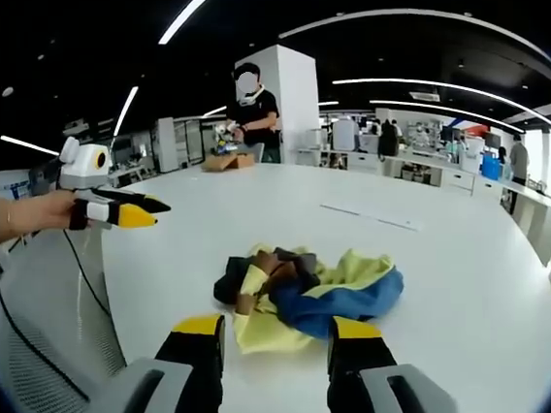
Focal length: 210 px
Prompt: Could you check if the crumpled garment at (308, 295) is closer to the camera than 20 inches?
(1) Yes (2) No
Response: 1

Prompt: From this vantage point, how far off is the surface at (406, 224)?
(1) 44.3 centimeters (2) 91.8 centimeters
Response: 1

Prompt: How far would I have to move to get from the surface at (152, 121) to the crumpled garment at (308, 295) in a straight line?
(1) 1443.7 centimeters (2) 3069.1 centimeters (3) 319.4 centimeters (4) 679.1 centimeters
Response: 4

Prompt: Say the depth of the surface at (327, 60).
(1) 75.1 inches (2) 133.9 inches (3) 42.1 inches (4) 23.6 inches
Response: 2

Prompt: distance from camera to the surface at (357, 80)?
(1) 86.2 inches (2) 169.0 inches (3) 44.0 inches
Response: 2

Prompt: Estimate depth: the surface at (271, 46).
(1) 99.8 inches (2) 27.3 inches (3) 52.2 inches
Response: 1

